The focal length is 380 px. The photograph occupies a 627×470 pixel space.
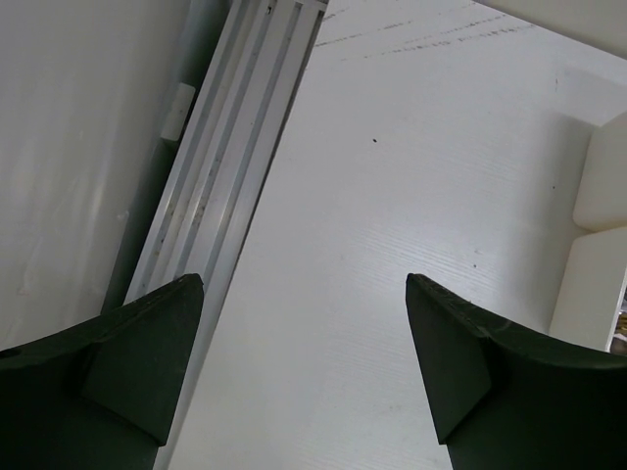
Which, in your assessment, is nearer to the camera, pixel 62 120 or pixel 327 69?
pixel 62 120

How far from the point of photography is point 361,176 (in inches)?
16.76

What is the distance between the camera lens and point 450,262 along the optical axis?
1.392ft

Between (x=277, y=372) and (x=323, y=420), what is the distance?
6.8cm

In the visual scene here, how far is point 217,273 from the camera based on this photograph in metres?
0.41

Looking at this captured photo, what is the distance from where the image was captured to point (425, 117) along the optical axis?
44.1 centimetres

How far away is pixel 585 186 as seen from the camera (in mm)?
435

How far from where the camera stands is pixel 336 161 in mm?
425

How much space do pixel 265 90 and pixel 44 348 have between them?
414 millimetres

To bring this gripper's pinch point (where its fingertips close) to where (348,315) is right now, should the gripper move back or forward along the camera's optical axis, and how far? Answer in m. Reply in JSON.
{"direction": "forward", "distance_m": 0.257}

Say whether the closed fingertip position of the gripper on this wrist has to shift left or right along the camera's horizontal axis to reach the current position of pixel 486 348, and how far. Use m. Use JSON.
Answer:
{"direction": "right", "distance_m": 0.041}

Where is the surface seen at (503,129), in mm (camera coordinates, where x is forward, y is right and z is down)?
(449, 220, -131)

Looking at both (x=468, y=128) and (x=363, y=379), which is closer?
(x=363, y=379)

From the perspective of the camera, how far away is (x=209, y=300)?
404 mm

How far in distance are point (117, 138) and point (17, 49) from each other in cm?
12.8

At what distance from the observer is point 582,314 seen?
37.9cm

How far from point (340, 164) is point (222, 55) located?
199 mm

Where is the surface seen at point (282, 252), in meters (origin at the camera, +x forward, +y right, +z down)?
(0.408, -0.036, 0.012)

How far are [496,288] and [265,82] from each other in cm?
35.2

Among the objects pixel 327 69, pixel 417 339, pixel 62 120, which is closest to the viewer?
pixel 417 339

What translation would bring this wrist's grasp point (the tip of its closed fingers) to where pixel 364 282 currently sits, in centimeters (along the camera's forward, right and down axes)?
(26.3, 5.8, 2.9)

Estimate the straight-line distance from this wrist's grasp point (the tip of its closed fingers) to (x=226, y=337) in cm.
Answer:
27.0

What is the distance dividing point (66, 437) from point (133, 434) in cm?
2.7

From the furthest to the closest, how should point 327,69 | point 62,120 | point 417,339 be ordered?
1. point 327,69
2. point 62,120
3. point 417,339

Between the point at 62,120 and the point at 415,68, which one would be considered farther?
the point at 415,68

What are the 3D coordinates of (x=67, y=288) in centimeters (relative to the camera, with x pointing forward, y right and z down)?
(40.5, -26.6, 5.1)

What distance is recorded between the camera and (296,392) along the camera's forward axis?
1.287ft
